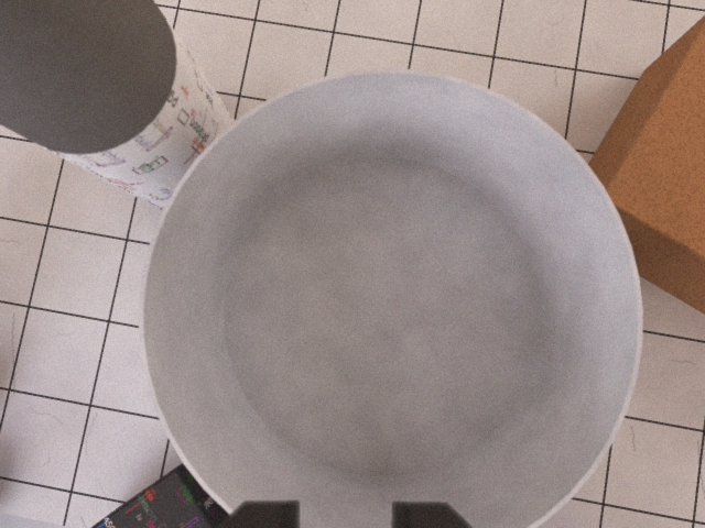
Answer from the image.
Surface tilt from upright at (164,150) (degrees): 0°
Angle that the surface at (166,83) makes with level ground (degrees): 90°
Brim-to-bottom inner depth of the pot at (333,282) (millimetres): 100 mm
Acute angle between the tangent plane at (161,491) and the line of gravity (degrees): 90°
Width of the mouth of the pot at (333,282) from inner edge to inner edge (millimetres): 181 mm
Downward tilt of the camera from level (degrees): 84°
